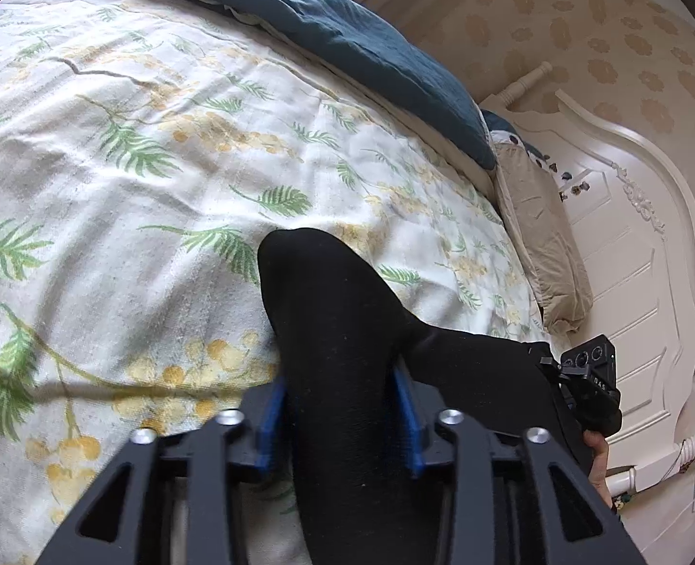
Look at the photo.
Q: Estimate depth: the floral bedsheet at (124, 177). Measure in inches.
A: In camera coordinates, the floral bedsheet at (124, 177) has a depth of 3.9 in.
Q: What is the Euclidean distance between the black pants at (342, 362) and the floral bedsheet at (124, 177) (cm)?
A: A straight line from the black pants at (342, 362) to the floral bedsheet at (124, 177) would be 12.2 cm long.
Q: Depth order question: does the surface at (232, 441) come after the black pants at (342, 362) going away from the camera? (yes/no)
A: no
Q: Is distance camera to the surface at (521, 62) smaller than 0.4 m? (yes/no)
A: no
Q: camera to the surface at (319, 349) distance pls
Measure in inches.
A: In camera coordinates, the surface at (319, 349) has a depth of 3.9 in.
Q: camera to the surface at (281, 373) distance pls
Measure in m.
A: Looking through the camera, the surface at (281, 373) is about 0.106 m away.
